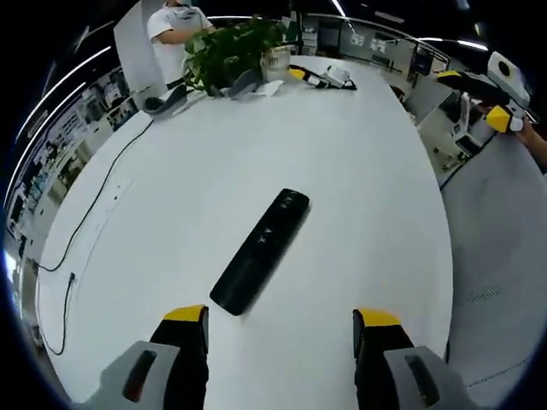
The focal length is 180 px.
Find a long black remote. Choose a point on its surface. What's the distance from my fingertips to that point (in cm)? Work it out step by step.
Where the fingertips would meet: pixel (279, 290), depth ≈ 12.4 cm
Long black remote: pixel (238, 286), depth ≈ 15.5 cm
Forward = object depth - fingertip depth = 15.5 - 12.4 = 3.1 cm
Right of the fingertips ≈ -3.9 cm
Down from the fingertips ≈ 1.0 cm
Total distance = √(forward² + right² + down²) = √(3.1² + (-3.9)² + 1.0²) = 5.1 cm
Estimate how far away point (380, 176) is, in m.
0.24
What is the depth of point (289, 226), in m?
0.19
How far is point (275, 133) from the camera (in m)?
0.30
